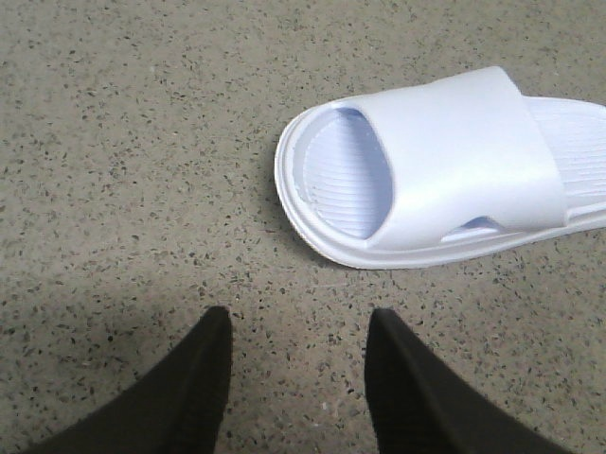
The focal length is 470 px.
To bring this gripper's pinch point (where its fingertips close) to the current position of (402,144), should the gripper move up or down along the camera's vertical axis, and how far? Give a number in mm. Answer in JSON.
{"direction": "up", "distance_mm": 63}

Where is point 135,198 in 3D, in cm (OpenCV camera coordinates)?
(-7.9, -0.5, 22.1)

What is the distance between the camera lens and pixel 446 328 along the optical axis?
0.756 feet

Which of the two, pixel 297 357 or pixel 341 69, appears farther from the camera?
pixel 341 69

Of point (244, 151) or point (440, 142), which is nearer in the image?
point (440, 142)

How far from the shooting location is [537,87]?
1.083 feet

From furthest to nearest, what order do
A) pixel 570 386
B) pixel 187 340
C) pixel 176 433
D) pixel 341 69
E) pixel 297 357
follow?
1. pixel 341 69
2. pixel 570 386
3. pixel 297 357
4. pixel 187 340
5. pixel 176 433

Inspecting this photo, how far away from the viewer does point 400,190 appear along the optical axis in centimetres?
20.7

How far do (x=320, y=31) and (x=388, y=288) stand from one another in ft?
0.563

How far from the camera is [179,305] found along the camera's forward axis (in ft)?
0.668

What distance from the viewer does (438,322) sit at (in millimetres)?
231

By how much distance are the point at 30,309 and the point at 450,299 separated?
19.1 cm

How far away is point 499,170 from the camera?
21.3 centimetres

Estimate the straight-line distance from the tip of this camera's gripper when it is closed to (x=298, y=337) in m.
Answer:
0.097

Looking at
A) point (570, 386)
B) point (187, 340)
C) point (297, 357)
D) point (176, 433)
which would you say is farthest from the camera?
point (570, 386)

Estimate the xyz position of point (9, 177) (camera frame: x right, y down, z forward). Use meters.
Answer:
(-0.131, -0.014, 0.211)

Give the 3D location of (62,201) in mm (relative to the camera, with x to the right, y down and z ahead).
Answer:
(-109, -3, 211)

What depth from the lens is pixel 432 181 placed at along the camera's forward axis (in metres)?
0.210

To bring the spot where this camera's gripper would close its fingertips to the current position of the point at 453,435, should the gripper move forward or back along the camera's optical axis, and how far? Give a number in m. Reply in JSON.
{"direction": "back", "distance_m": 0.050}

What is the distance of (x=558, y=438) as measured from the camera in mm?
218

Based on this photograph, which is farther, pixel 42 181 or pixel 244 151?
pixel 244 151

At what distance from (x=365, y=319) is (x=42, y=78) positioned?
20.1 cm

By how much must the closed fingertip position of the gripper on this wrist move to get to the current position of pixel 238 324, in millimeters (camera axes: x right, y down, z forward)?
(-28, 18, 90)

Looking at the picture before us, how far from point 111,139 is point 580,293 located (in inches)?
10.31

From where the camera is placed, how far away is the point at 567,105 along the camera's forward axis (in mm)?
289

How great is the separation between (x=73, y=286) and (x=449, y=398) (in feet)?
0.556

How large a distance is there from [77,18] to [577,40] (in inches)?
14.05
